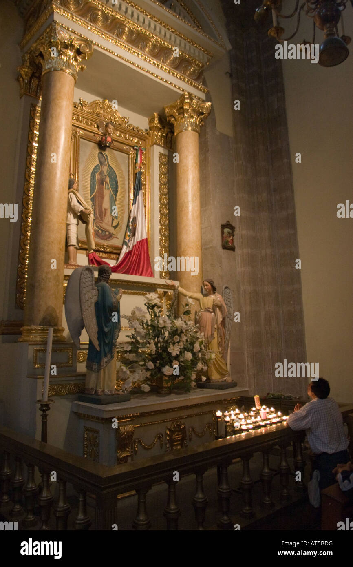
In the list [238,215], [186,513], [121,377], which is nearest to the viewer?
[186,513]

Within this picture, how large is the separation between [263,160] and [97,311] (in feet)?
20.5

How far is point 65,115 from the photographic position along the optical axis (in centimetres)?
561

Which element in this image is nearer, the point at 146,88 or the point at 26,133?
the point at 26,133

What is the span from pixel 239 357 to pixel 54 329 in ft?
13.5

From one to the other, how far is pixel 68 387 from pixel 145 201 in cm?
405

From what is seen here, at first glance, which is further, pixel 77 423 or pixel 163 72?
pixel 163 72

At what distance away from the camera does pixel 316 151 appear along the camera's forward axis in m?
8.40

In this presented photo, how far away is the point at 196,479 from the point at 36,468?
7.46 ft

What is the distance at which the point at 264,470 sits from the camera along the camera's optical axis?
3.10 m

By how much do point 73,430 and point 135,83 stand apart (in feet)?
18.6

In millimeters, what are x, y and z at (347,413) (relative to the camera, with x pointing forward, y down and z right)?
(4207, 1333, 1751)

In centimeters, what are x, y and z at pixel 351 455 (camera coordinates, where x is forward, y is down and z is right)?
(405, 169, 173)

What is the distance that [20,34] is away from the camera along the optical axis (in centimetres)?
630

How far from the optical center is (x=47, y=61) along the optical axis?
5.69 m

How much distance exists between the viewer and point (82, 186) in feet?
22.4

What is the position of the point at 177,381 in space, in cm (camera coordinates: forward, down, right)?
(513, 122, 2)

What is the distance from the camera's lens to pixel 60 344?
4887 mm

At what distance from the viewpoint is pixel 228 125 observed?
8.91 metres

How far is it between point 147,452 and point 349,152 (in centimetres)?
664

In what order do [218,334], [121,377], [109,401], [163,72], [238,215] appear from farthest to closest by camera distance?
[238,215] > [163,72] > [218,334] > [121,377] > [109,401]

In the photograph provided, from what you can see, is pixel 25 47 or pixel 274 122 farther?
pixel 274 122

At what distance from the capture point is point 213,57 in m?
7.84
